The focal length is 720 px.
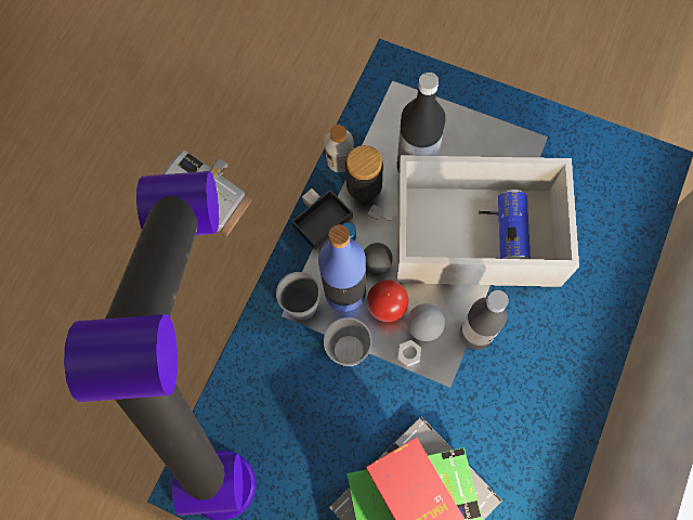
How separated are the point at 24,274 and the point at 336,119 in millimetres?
1017

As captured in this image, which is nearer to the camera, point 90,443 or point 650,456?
point 650,456

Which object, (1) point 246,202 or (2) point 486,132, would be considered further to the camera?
(2) point 486,132

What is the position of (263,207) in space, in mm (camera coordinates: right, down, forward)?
(-243, -154, 2115)

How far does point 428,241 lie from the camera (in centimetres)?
135.1

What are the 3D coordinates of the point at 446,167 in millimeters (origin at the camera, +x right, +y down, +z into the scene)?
(180, -166, 1294)

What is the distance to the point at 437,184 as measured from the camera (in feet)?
4.481

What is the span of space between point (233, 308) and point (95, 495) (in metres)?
0.601

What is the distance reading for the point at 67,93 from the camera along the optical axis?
225.4cm

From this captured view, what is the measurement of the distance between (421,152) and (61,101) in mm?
1447

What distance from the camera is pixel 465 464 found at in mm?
1167

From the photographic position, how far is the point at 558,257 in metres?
1.301

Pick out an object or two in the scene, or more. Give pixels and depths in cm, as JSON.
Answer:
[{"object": "bottle", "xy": [422, 121], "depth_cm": 119.1}, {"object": "cup", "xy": [299, 295], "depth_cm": 132.4}]

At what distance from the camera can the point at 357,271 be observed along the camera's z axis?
44.70 inches

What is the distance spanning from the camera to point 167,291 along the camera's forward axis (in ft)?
2.653

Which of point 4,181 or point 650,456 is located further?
point 4,181

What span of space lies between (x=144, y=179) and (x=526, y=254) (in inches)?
26.81

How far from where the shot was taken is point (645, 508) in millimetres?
1072
